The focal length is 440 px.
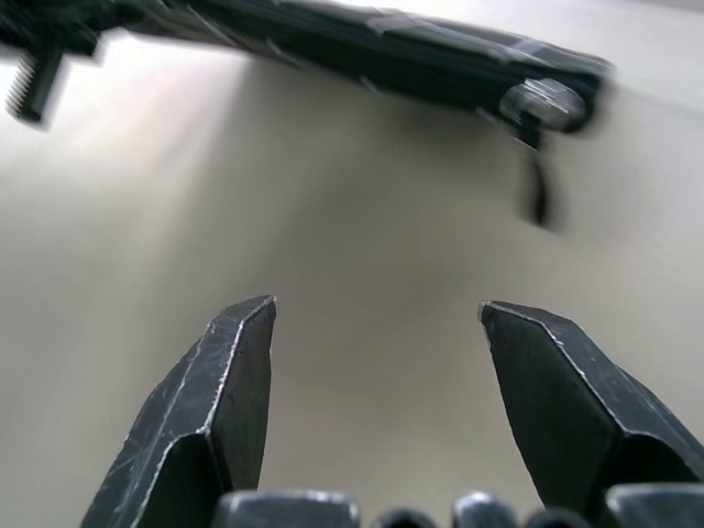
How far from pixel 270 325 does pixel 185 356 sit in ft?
0.07

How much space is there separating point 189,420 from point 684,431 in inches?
2.65

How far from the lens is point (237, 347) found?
7.0cm

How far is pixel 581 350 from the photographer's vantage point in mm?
70

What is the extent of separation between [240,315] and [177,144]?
22.9 centimetres

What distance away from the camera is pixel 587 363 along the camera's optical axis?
0.07 m

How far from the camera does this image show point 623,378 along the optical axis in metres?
0.07

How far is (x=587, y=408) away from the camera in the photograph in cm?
6.3

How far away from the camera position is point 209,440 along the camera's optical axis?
57mm

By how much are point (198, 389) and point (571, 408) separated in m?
0.06

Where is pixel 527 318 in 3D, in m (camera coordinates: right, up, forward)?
(0.034, -0.010, 0.082)

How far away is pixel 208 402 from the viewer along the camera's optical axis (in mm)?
61

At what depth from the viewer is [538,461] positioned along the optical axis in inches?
2.90

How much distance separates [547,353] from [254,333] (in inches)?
2.00

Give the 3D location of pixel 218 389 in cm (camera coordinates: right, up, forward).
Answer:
(-1.8, -1.8, 6.2)

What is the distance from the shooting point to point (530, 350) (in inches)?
3.10

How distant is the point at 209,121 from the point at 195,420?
0.25 metres

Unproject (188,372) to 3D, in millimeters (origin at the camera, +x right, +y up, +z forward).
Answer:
(-24, -16, 66)
